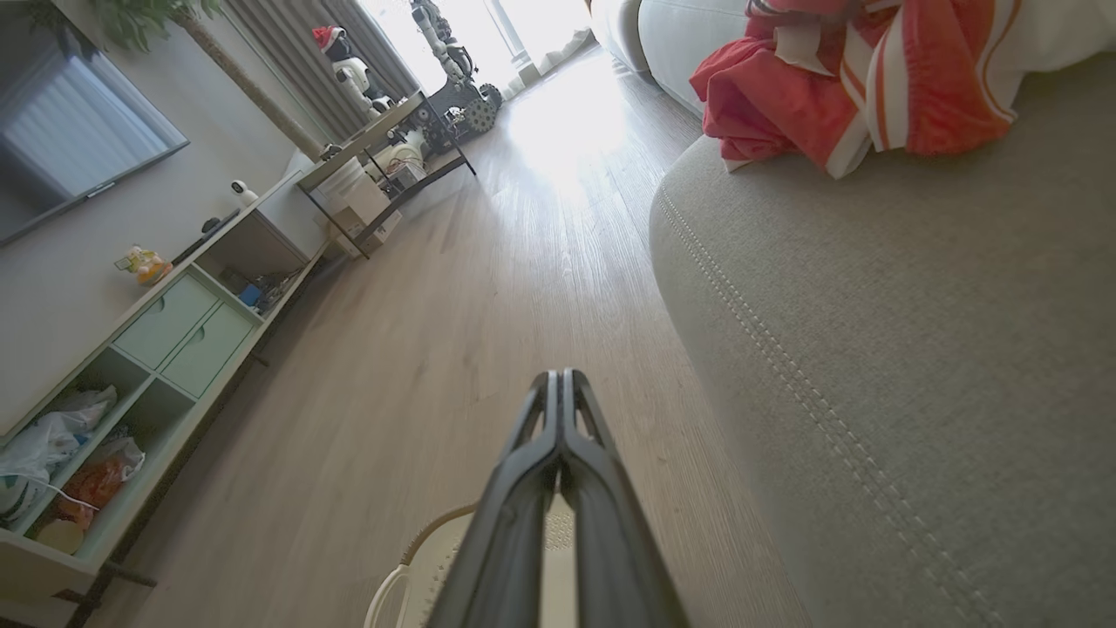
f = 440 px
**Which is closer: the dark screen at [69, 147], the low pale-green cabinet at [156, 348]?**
low pale-green cabinet

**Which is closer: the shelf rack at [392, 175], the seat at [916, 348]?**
seat

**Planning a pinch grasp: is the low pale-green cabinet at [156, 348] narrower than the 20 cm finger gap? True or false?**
True.

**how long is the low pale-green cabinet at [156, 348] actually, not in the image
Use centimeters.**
35.4

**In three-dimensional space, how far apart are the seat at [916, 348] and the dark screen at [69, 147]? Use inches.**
107.8

